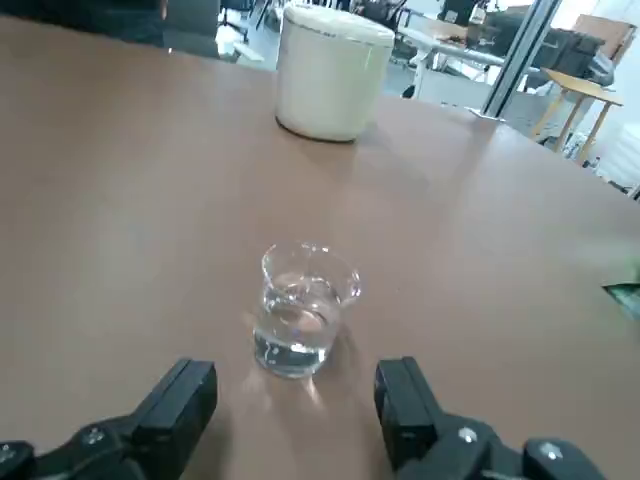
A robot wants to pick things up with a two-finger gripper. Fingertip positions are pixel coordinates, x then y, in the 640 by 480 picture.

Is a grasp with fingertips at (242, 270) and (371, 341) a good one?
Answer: Yes

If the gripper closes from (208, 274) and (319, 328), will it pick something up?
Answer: No

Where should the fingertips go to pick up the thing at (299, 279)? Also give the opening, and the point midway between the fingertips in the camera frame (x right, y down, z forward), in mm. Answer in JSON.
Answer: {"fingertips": [[239, 287], [366, 324]], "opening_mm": 74, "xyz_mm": [-11, 34, 216]}

